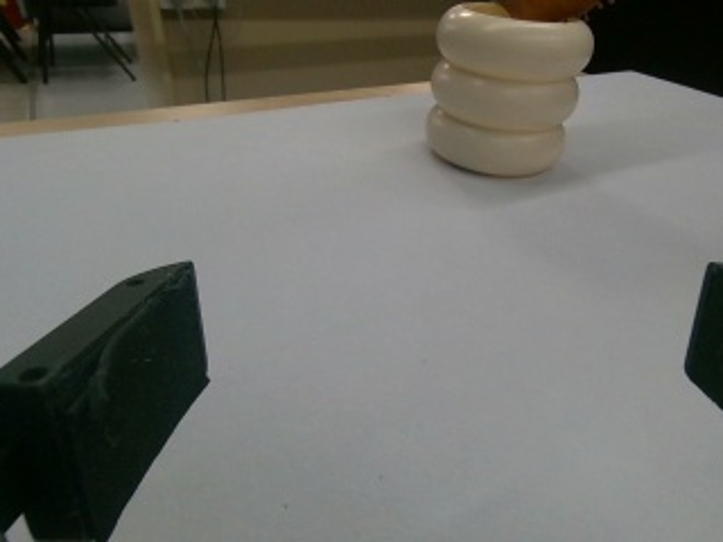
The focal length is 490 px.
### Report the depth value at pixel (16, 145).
13.7 inches

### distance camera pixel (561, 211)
12.1 inches

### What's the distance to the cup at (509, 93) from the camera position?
12.0 inches

